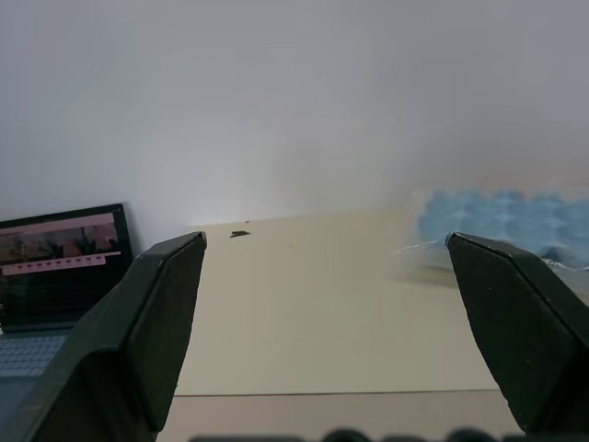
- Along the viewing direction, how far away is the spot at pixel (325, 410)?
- 29.0 cm or so.
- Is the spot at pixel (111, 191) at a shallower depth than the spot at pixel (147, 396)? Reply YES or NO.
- NO
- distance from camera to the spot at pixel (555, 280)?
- Its depth is about 6.9 cm.
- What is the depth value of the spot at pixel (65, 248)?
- Around 71.8 cm.
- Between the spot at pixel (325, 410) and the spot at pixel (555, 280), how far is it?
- Just about 26.2 cm.
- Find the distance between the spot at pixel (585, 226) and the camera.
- It's about 38.5 cm away.
